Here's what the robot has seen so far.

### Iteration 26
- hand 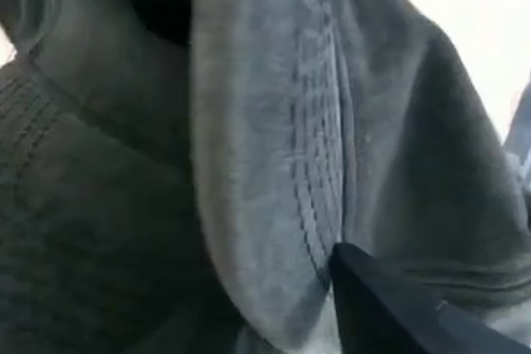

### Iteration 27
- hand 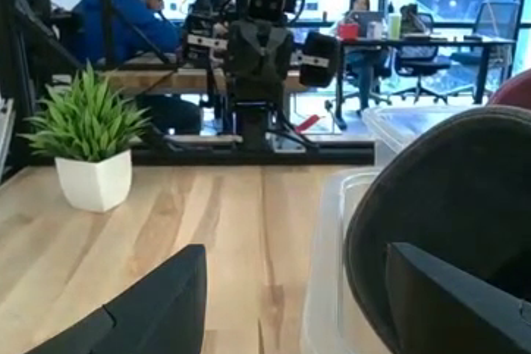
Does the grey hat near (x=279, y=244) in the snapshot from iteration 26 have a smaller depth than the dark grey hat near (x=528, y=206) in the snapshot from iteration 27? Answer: Yes
